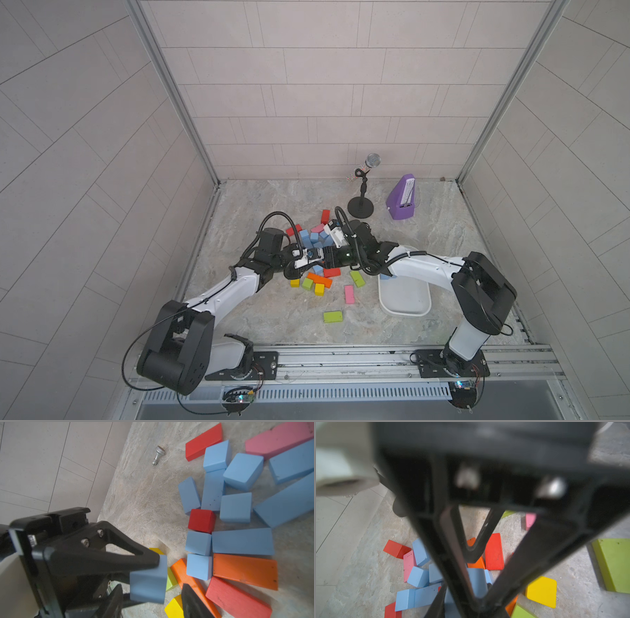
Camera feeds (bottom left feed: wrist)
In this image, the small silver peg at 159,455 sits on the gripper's right.
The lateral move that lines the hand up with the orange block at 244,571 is eleven centimetres to the right.
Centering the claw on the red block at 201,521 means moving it seven centimetres to the right and two centimetres up.
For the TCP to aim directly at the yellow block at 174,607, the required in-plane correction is three centimetres to the right and ten centimetres down.
